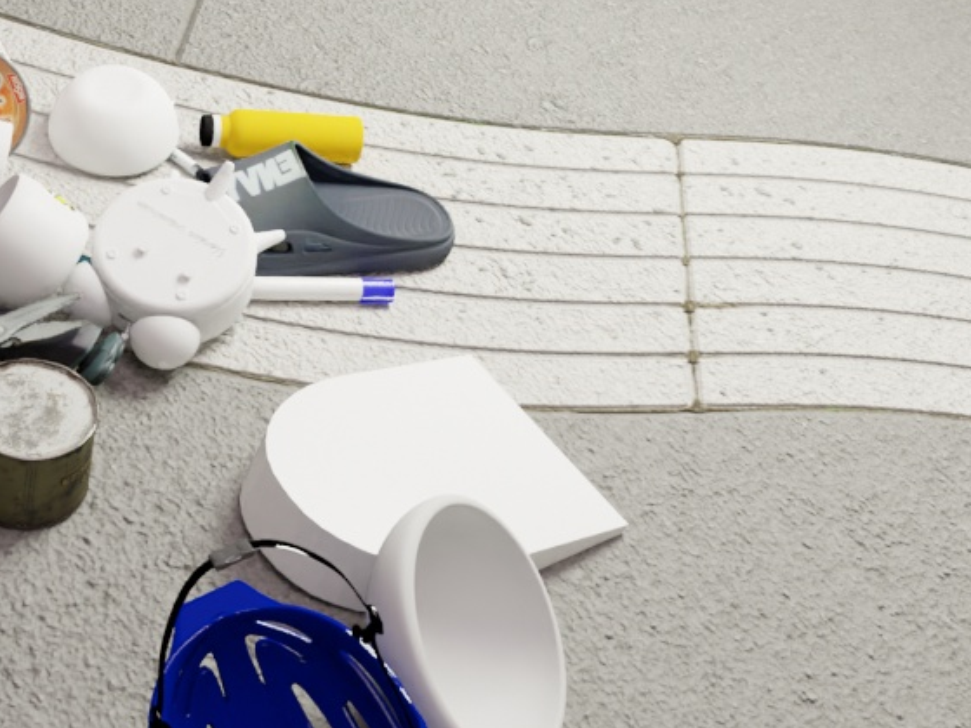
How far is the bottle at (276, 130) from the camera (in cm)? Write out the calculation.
Edge pixels: (198, 130), (363, 141)
Real size ≈ 14.8 cm
Size in the image = √((363 − 198)² + (141 − 130)²) = 165 px
Focal length ≈ 1590 px
Depth = focal length × real size ÷ size in the image = 1590 × 14.8 ÷ 165 = 142.6 cm
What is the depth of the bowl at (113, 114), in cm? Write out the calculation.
Edge pixels: (46, 127), (179, 127)
Real size ≈ 11.5 cm
Size in the image = 179 − 46 = 133 px
Depth = focal length × real size ÷ size in the image = 1590 × 11.5 ÷ 133 = 137.5 cm
